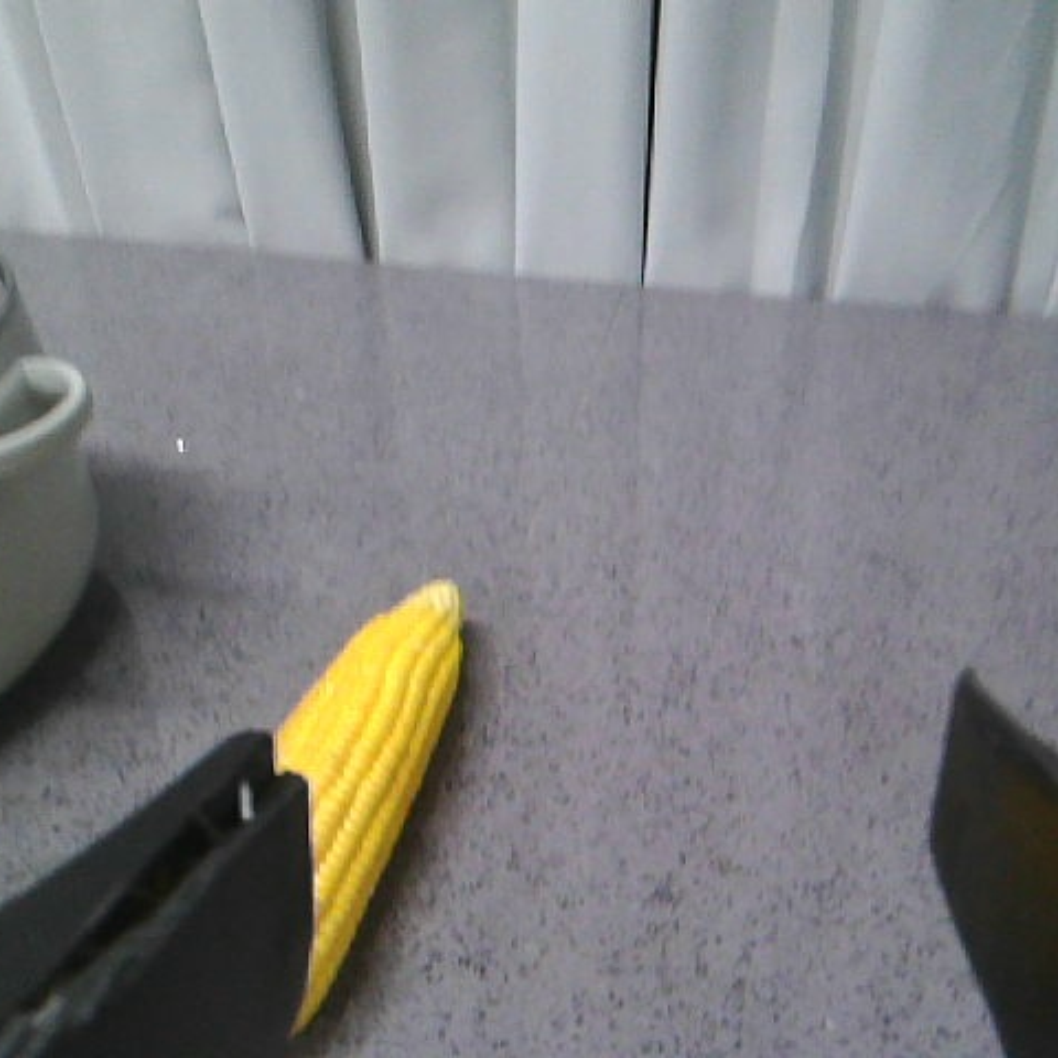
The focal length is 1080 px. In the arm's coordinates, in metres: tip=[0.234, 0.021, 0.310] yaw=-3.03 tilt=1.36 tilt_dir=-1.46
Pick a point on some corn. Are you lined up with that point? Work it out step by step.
Corn: at (371, 739)
Spot straight below the gripper: below the picture
Offset right in the picture ≈ -0.075 m
Offset up in the picture ≈ 0.163 m
Picture right, in the arm's axes = (cos(yaw), sin(yaw)) = (cos(-3.03), sin(-3.03)) = (-0.994, -0.111)
Picture up, in the arm's axes = (-sin(yaw), cos(yaw)) = (0.111, -0.994)
Move = offset right × picture right + offset up × picture up = -0.075 × (-0.994, -0.111) + 0.163 × (0.111, -0.994) = (0.093, -0.154) m
Target = tip + move = (0.234, 0.021) + (0.093, -0.154) = (0.327, -0.133) m
Length of the move = √(0.093² + (-0.154)²) = 0.180 m
Lined up (within 0.02 m)? 0.180 ≥ 0.02, so no
